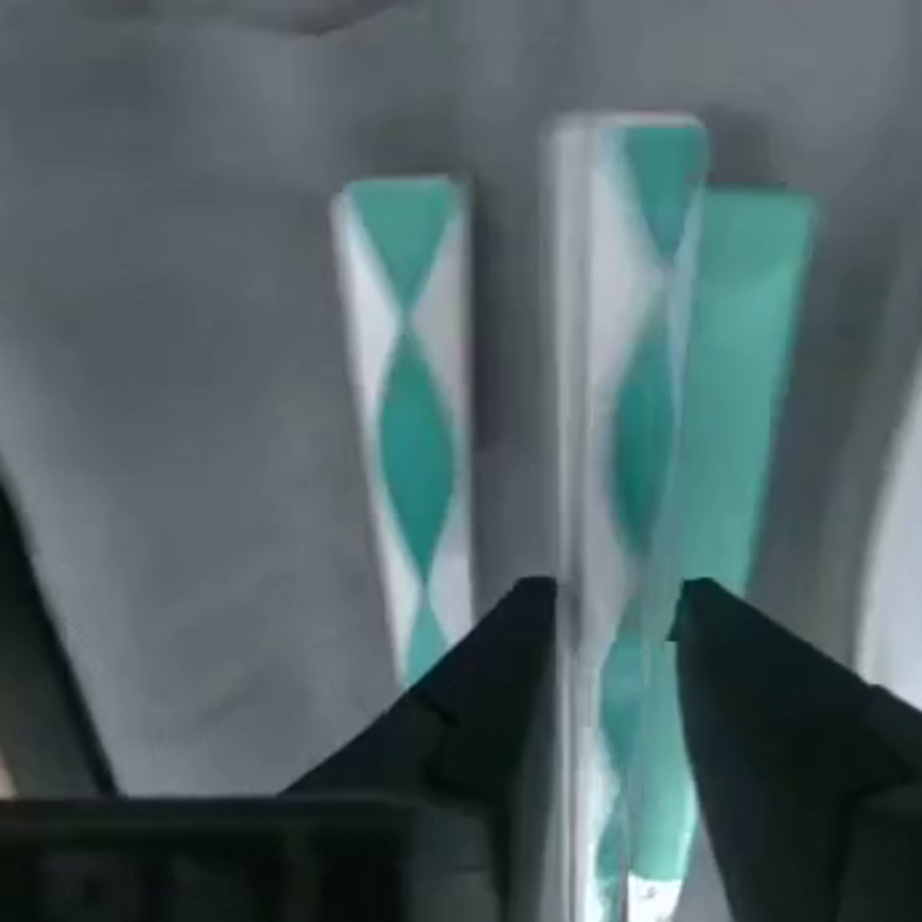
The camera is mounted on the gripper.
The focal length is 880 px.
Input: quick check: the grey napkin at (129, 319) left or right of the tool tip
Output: left
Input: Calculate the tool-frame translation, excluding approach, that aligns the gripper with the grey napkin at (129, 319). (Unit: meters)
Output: 0.060 m to the left, then 0.038 m up
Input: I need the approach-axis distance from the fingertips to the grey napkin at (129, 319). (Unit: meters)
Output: 0.006 m
